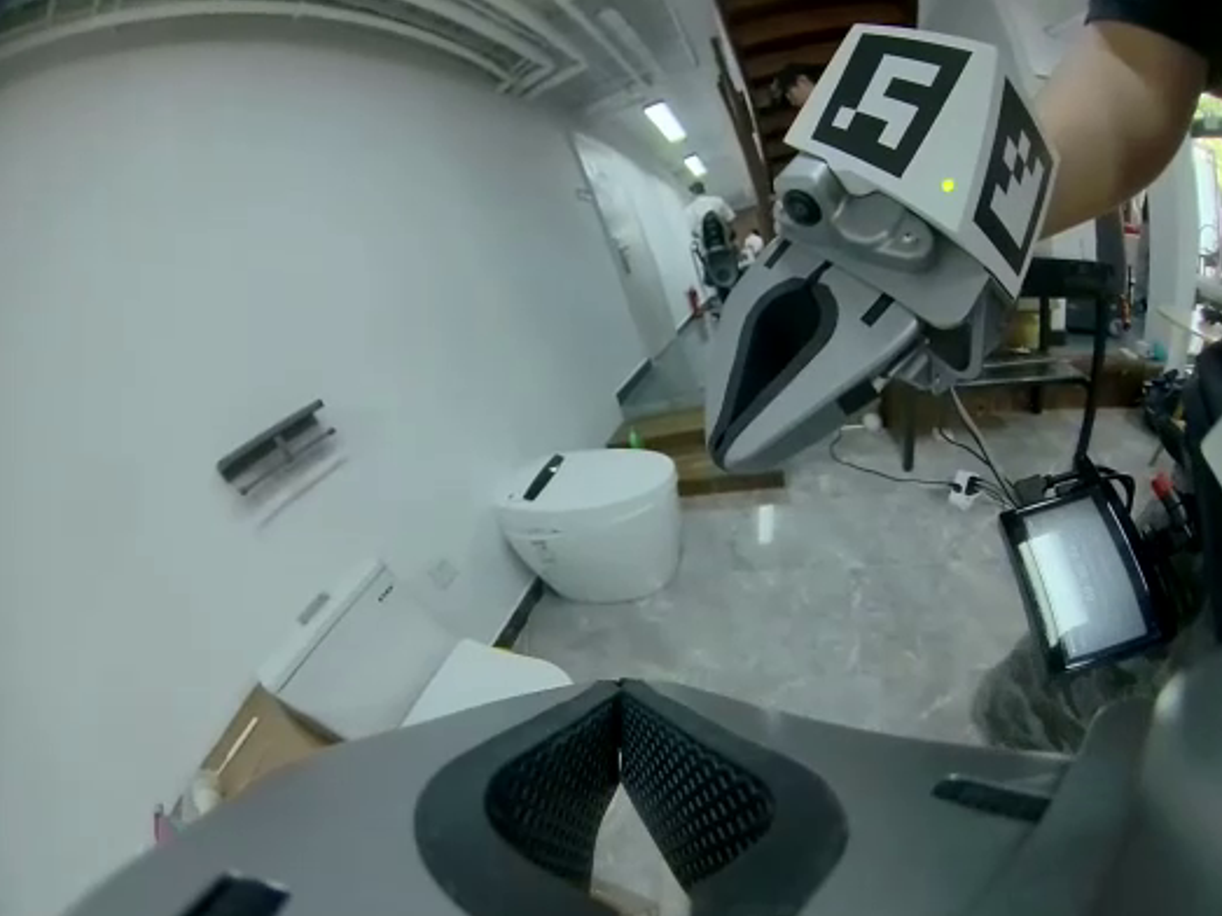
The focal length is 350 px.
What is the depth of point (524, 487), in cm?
124.1
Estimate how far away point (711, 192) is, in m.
3.470
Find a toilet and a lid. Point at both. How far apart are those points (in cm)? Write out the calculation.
Toilet: at (365, 664), depth ≈ 62.9 cm
Lid: at (578, 482), depth ≈ 121.1 cm
Offset in the image plane ≈ 58.4 cm
Depth offset = 121.1 - 62.9 = 58.2 cm
Total distance = sqrt(offset in the image plane^2 + depth offset^2) = sqrt(58.4^2 + 58.2^2) = 82.4 cm
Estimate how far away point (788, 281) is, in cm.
13.6
